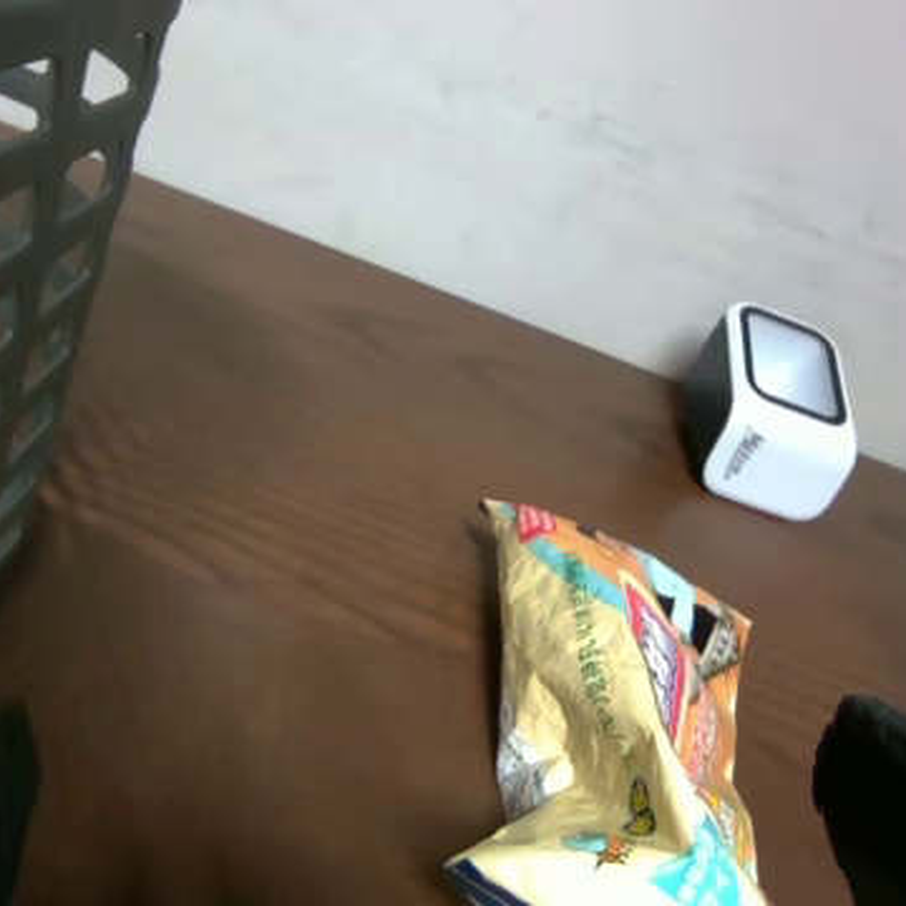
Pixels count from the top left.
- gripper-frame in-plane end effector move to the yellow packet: Right by 5 cm, down by 11 cm.
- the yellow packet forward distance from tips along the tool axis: 8 cm.
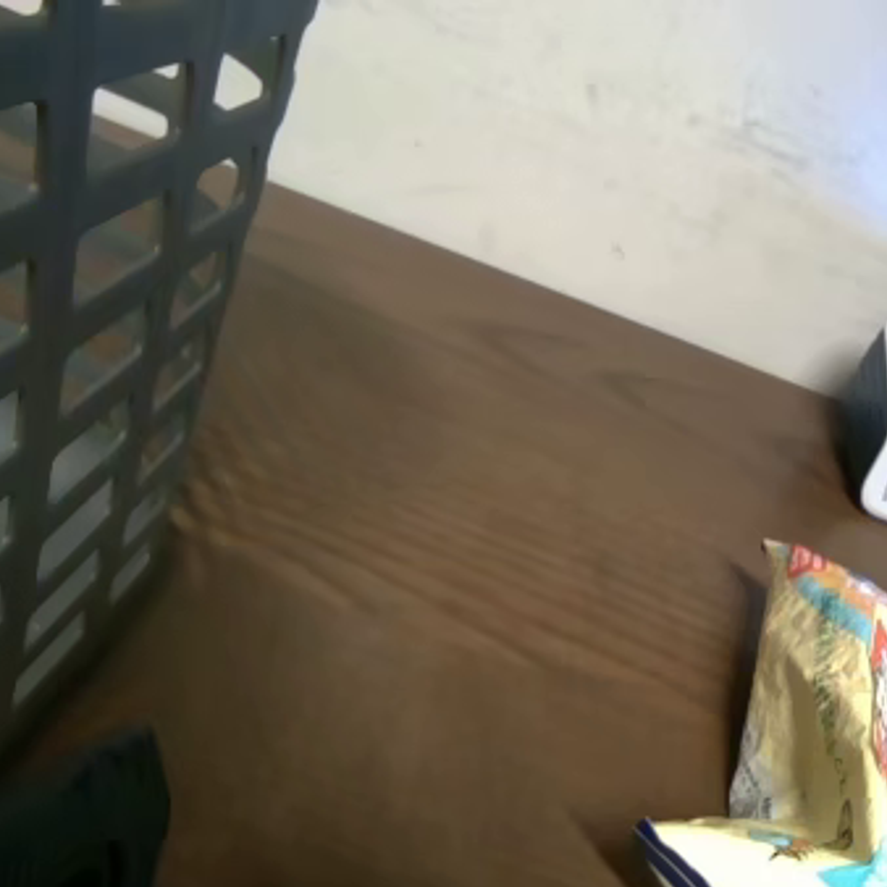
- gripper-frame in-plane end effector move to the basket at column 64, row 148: Left by 7 cm, up by 6 cm.
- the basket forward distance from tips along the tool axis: 6 cm.
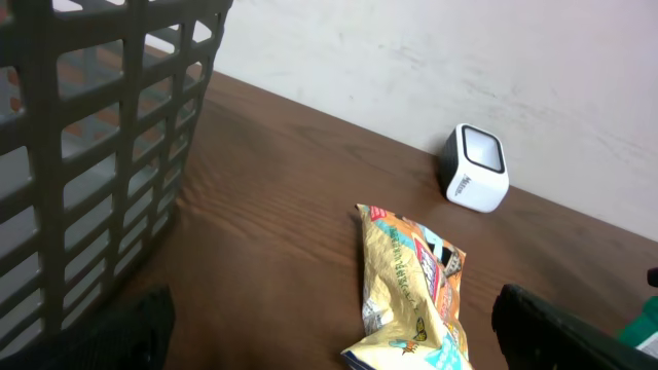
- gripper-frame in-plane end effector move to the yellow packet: Right by 6 cm, down by 11 cm.
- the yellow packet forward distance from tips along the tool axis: 8 cm.
